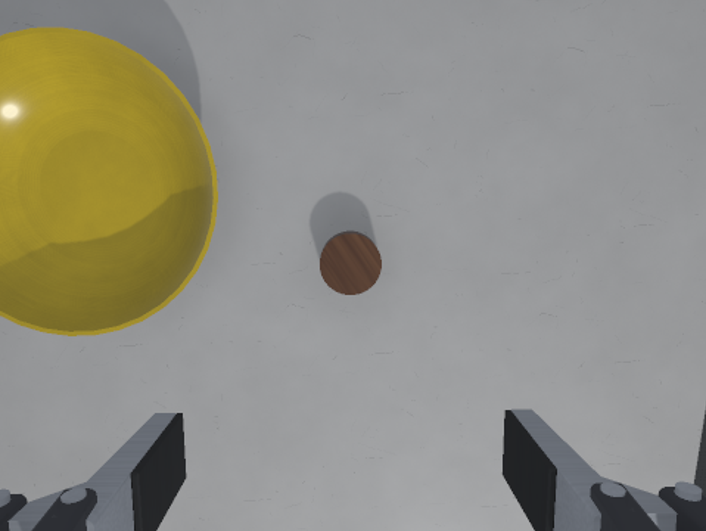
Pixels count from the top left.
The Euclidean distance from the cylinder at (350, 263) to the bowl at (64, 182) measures twenty-one centimetres.
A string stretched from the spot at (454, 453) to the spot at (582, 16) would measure thirty-three centimetres.
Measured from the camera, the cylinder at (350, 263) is thirty-six centimetres away.
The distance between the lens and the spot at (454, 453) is forty-one centimetres.
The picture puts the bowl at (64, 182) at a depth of thirty-seven centimetres.
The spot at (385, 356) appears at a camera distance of thirty-nine centimetres.
